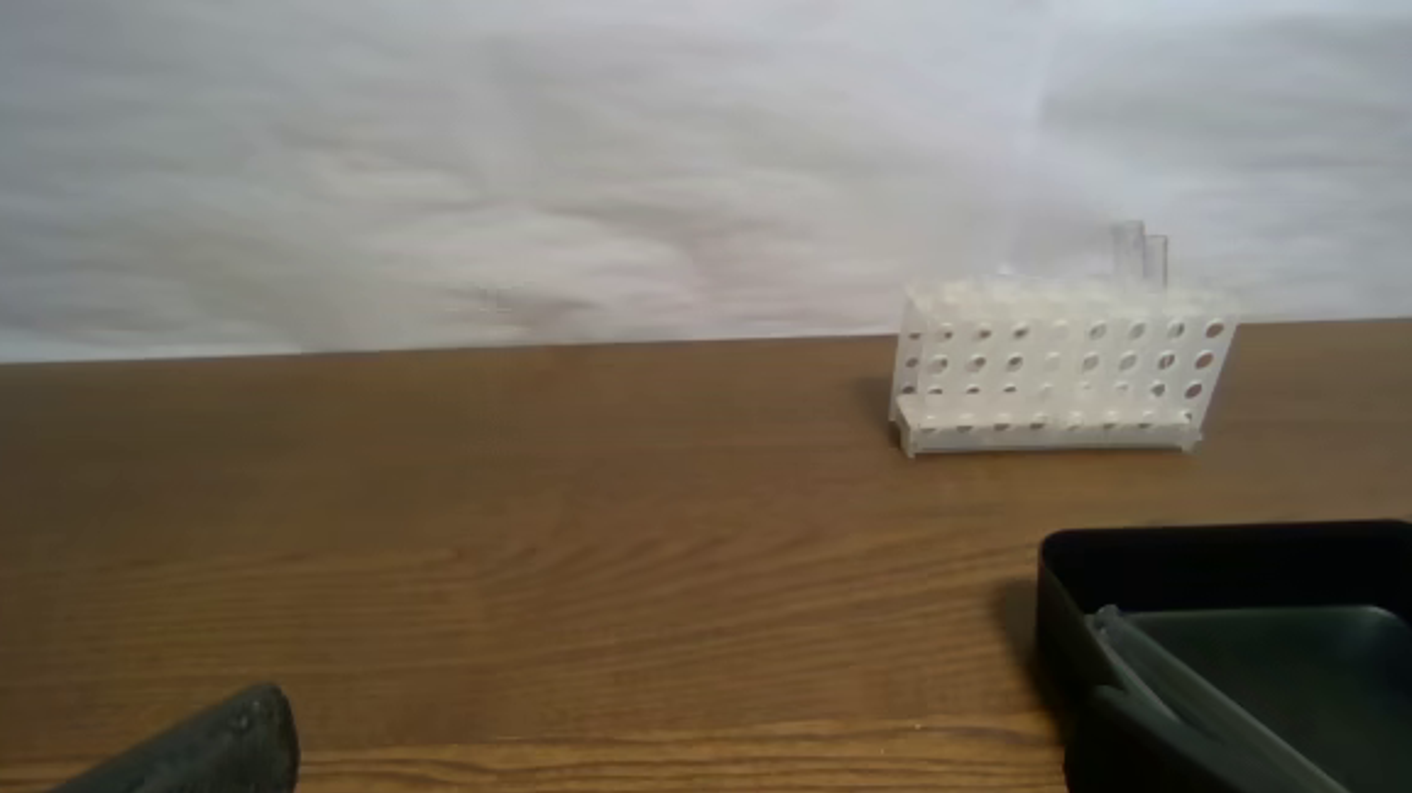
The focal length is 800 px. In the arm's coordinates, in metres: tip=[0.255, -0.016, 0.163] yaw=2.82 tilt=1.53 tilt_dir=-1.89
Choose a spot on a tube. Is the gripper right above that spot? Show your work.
Tube: pixel (1183, 698)
Where the gripper would land: below the image
Gap right in the image ≈ 0.189 m
Gap up in the image ≈ 0.170 m
Image right, in the arm's axes = (cos(yaw), sin(yaw)) = (cos(2.82), sin(2.82)) = (-0.949, 0.316)
Image up, in the arm's axes = (-sin(yaw), cos(yaw)) = (-0.316, -0.949)
Move = gap right × image right + gap up × image up = 0.189 × (-0.949, 0.316) + 0.170 × (-0.316, -0.949) = (-0.233, -0.102) m
New position = tip + move = (0.255, -0.016) + (-0.233, -0.102) = (0.022, -0.118) m
Length of the move = √((-0.233)² + (-0.102)²) = 0.254 m
Lined up (within 0.02 m)? 0.254 ≥ 0.02, so no
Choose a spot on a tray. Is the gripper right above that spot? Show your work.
Tray: pixel (1281, 561)
Where the gripper would land: below the image
Gap right in the image ≈ 0.253 m
Gap up in the image ≈ 0.230 m
Image right, in the arm's axes = (cos(yaw), sin(yaw)) = (cos(2.82), sin(2.82)) = (-0.949, 0.316)
Image up, in the arm's axes = (-sin(yaw), cos(yaw)) = (-0.316, -0.949)
Move = gap right × image right + gap up × image up = 0.253 × (-0.949, 0.316) + 0.230 × (-0.316, -0.949) = (-0.313, -0.138) m
New position = tip + move = (0.255, -0.016) + (-0.313, -0.138) = (-0.058, -0.154) m
Length of the move = √((-0.313)² + (-0.138)²) = 0.342 m
Lined up (within 0.02 m)? 0.342 ≥ 0.02, so no
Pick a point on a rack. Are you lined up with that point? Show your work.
Rack: pixel (1060, 368)
Where the gripper would land: below the image
Gap right in the image ≈ 0.198 m
Gap up in the image ≈ 0.367 m
Image right, in the arm's axes = (cos(yaw), sin(yaw)) = (cos(2.82), sin(2.82)) = (-0.949, 0.316)
Image up, in the arm's axes = (-sin(yaw), cos(yaw)) = (-0.316, -0.949)
Move = gap right × image right + gap up × image up = 0.198 × (-0.949, 0.316) + 0.367 × (-0.316, -0.949) = (-0.304, -0.286) m
New position = tip + move = (0.255, -0.016) + (-0.304, -0.286) = (-0.049, -0.302) m
Length of the move = √((-0.304)² + (-0.286)²) = 0.417 m
Lined up (within 0.02 m)? 0.417 ≥ 0.02, so no
